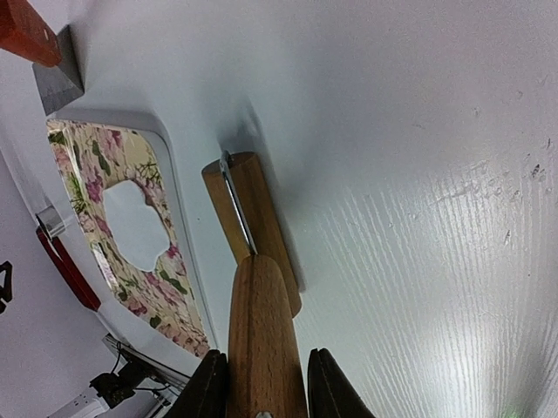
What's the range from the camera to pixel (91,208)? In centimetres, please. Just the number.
32

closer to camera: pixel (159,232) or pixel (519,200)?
pixel (519,200)

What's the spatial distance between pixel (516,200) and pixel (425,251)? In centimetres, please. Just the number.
5

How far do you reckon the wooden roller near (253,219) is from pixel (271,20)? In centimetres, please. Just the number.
10

